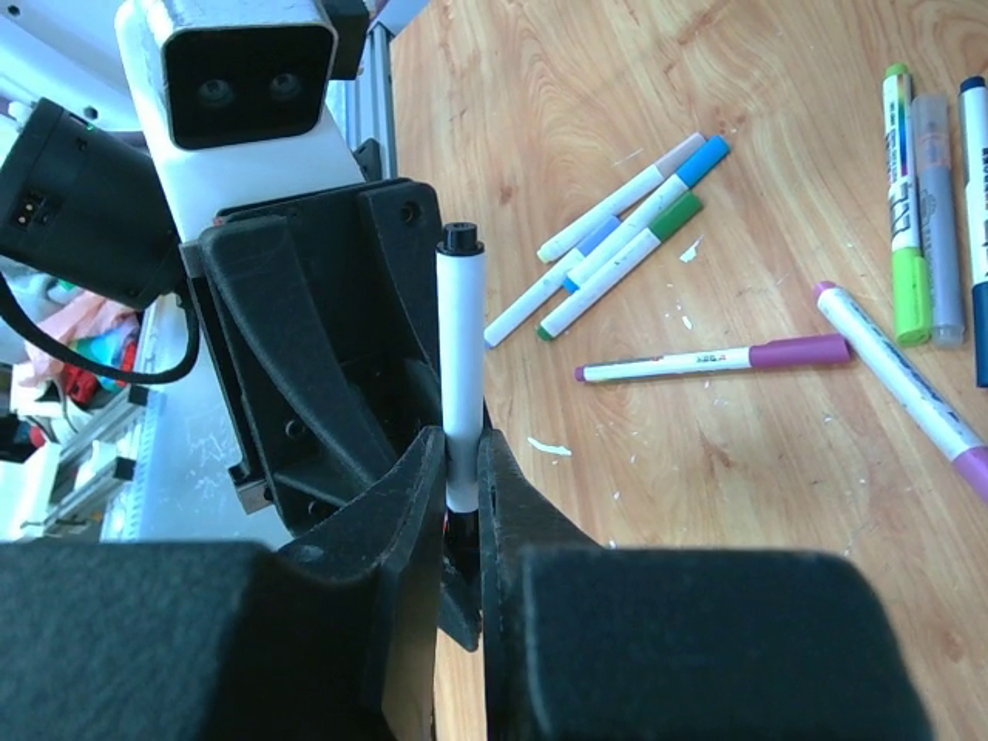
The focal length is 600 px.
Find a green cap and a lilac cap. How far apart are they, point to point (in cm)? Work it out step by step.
Green cap: at (684, 209), depth: about 34.1 cm
Lilac cap: at (973, 462), depth: about 21.6 cm
Difference in the image plane: about 14.0 cm
Depth difference = 34.1 - 21.6 = 12.5 cm
Straight-line distance = sqrt(difference in the image plane^2 + depth difference^2) = sqrt(14.0^2 + 12.5^2) = 18.8 cm
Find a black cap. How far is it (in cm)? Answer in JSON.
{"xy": [457, 243], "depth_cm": 11.9}
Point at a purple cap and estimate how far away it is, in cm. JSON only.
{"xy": [828, 348], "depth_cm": 26.2}
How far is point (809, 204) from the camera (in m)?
0.300
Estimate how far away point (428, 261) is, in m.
0.177
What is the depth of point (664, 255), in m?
0.348
